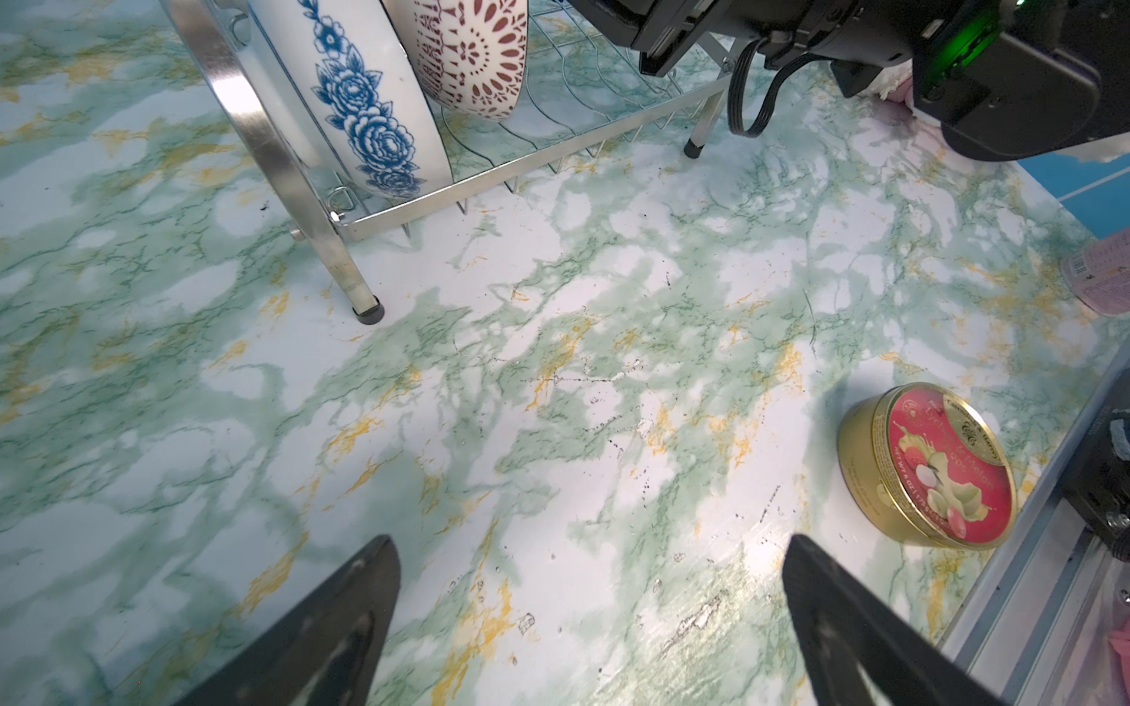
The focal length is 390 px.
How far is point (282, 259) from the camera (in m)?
0.256
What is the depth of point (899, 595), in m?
0.257
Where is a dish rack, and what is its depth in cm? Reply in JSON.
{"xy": [586, 99], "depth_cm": 38.2}
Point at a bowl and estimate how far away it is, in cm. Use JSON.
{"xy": [339, 52], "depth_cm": 15.1}
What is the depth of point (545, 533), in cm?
22.7
